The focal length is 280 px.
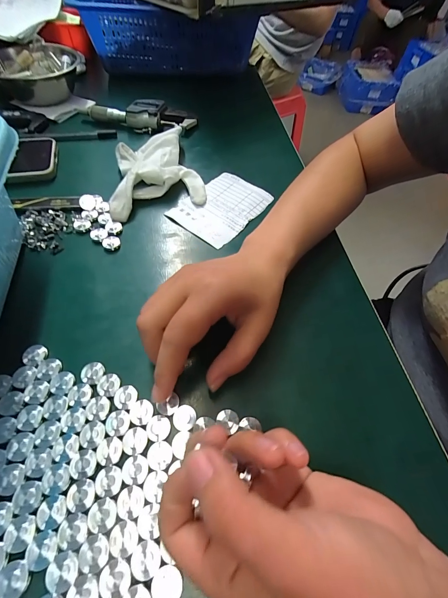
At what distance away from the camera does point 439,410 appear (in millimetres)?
257

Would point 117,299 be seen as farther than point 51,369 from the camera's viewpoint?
Yes

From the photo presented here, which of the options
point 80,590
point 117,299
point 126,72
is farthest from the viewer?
point 126,72

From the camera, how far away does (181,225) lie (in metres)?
0.292

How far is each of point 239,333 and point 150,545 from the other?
0.124 meters

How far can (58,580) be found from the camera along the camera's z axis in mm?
155

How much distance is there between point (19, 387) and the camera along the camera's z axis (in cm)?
20.1

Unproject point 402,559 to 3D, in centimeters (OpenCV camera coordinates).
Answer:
(6.4, 9.3, 10.8)

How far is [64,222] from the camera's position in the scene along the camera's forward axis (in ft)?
0.931

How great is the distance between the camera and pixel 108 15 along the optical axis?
384 mm

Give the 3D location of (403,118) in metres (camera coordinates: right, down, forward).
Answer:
(0.143, -0.146, 0.215)

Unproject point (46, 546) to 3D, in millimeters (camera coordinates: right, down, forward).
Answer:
(-94, 129, 161)

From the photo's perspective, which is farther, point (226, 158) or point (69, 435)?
point (226, 158)

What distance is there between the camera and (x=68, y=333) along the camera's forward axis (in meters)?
0.226

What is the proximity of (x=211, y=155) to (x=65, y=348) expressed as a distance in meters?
0.291

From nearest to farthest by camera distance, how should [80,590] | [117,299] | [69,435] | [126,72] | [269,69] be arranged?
[80,590]
[69,435]
[117,299]
[126,72]
[269,69]

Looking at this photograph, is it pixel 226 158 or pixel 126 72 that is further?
pixel 126 72

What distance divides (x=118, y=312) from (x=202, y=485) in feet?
0.523

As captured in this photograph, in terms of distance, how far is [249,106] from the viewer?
18.24 inches

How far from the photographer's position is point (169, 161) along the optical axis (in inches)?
12.34

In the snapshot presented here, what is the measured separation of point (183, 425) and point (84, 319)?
0.117 m

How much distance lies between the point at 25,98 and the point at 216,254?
38.3cm

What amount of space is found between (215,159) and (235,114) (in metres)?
0.149
